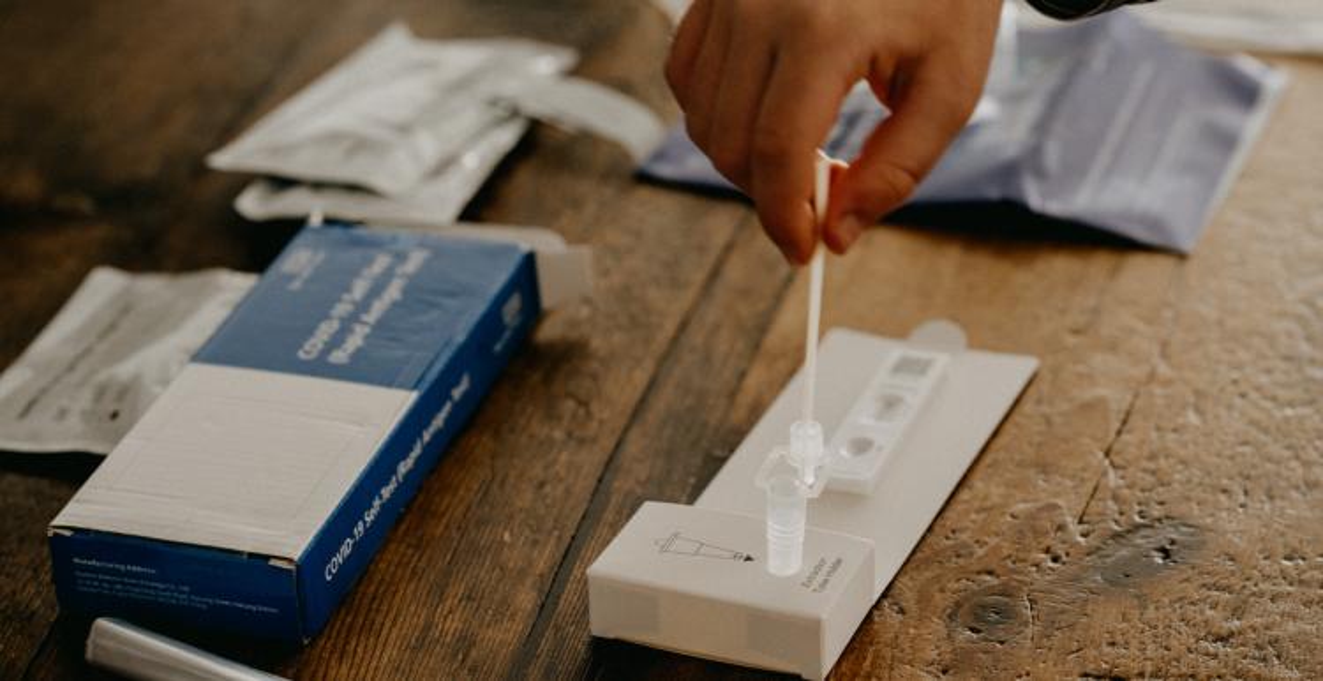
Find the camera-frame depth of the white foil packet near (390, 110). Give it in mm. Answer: approximately 807 millimeters
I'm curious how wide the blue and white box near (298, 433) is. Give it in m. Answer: approximately 0.064 meters
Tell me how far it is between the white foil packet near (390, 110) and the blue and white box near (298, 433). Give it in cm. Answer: approximately 20.8 centimeters
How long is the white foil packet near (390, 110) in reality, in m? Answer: approximately 0.122 meters
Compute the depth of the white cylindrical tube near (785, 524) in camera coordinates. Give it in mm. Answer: approximately 572 millimeters
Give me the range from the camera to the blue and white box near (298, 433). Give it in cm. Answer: approximately 62.4 centimeters
